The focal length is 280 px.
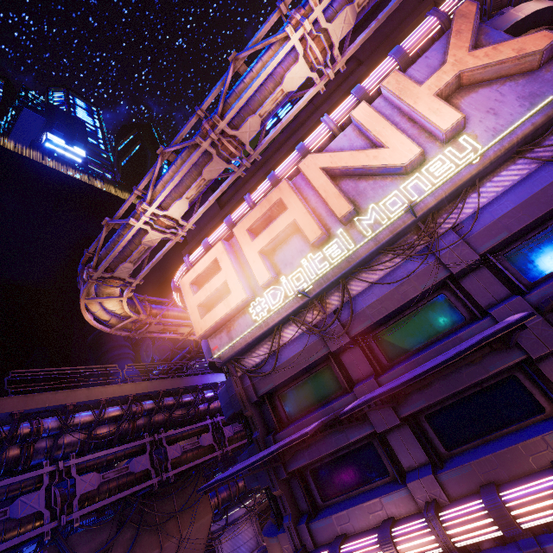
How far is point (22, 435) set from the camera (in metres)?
12.3

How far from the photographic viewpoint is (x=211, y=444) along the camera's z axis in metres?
20.3

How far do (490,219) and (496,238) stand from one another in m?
0.63

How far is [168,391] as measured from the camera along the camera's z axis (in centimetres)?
1825

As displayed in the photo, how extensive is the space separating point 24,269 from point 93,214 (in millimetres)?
20492

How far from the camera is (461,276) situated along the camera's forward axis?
30.2ft

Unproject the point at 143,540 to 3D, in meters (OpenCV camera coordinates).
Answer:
(-7.90, 15.72, 16.47)

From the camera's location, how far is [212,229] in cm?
1858

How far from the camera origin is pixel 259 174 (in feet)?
55.7

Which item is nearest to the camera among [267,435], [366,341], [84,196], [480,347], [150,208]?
[480,347]

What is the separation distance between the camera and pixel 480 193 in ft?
29.2

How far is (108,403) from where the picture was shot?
50.0 ft

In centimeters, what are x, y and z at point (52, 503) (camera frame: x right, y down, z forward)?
(-990, 1001, 1220)

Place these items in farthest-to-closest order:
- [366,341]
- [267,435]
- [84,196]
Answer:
[84,196]
[267,435]
[366,341]

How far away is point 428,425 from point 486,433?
5.08ft

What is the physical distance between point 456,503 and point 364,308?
19.9ft

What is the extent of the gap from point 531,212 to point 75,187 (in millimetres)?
76445

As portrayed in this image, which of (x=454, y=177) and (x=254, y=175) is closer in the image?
(x=454, y=177)

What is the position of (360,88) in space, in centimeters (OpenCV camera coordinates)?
(348, -777, 1143)

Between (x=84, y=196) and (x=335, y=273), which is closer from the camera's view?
(x=335, y=273)

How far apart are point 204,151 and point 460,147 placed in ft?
33.5

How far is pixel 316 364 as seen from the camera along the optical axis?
1140cm

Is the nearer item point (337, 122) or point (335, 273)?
point (335, 273)
